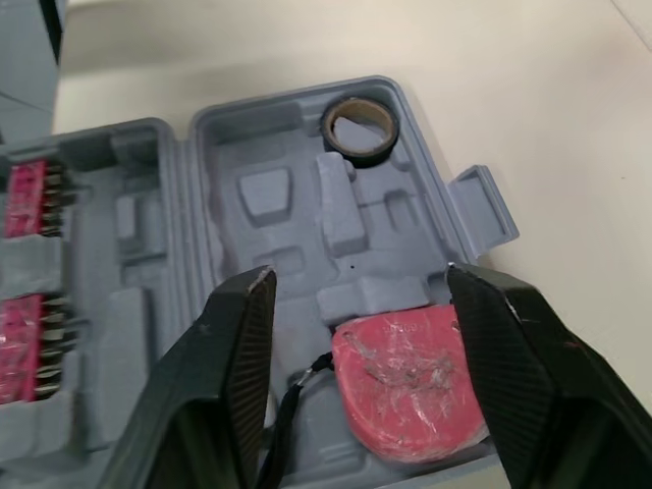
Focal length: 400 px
Now determine: the point at (422, 307) or the point at (621, 383), which is farther from the camera?
The point at (422, 307) sits farther back.
From this vantage point, how far off is the point at (57, 268)?
Depth: 18.9 cm.
Please give distance of the point at (463, 219) from the point at (422, 307).
Estimated: 4.6 cm.
So how far away from us is the point at (359, 245) in this picture?
That's 19.6 cm.
What's the camera's distance to the point at (61, 409)?
The camera is 16.3 cm from the point at (61, 409).
The point at (554, 262): more than 8 cm from the lens or not? Yes or no?
yes
